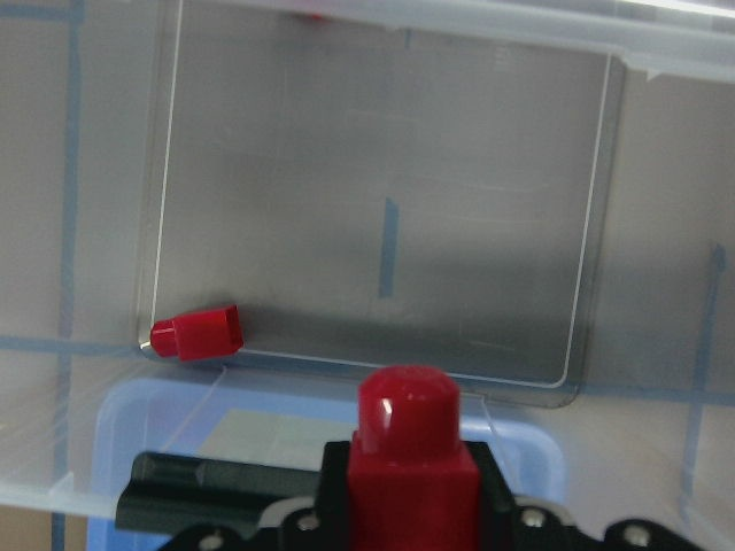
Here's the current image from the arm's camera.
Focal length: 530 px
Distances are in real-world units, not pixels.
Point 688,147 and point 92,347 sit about 455 millimeters from each other.
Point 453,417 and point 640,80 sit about 337 millimeters from each other.
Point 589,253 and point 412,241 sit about 128 millimeters from each other.
